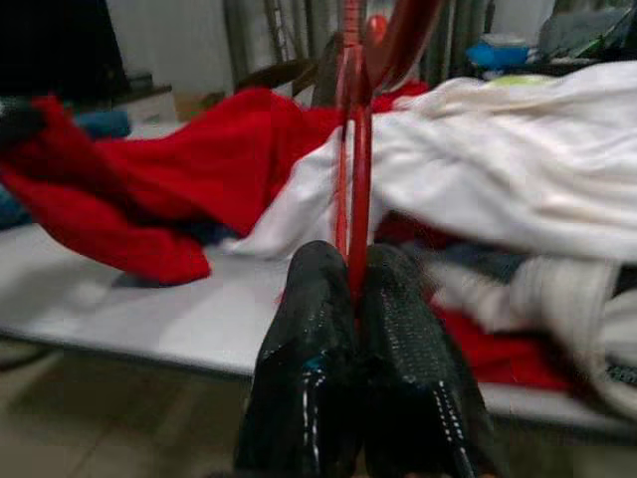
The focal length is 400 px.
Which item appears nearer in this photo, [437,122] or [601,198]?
[601,198]

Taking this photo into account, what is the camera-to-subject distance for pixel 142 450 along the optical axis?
856 millimetres

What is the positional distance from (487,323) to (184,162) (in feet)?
0.913

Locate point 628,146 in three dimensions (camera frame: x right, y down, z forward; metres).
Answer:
(0.183, -0.050, 0.237)

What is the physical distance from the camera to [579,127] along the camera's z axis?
25.2 cm

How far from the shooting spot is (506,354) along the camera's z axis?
0.788 ft

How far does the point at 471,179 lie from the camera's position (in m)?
0.255

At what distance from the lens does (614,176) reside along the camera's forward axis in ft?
0.745

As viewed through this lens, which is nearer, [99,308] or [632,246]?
[632,246]

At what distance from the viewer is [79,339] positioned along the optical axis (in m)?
0.301

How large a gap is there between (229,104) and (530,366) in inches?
13.29

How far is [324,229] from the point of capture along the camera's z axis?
1.082 feet

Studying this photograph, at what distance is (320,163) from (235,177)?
0.282ft

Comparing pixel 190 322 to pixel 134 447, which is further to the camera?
pixel 134 447

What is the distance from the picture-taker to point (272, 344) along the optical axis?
62 mm

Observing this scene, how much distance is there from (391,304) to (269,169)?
32.5 cm

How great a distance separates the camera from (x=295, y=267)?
0.078 meters

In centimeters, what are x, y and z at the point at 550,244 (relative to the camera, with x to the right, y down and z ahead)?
(13.1, 0.7, 22.5)

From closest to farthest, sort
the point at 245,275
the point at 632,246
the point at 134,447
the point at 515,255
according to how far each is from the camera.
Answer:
the point at 632,246 < the point at 515,255 < the point at 245,275 < the point at 134,447

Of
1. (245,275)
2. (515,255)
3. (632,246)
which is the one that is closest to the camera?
(632,246)

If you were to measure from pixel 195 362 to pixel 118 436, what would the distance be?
803 millimetres

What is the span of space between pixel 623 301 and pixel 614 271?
0.016 m

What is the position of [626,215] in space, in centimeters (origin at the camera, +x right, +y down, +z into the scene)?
(16.3, -0.8, 21.2)
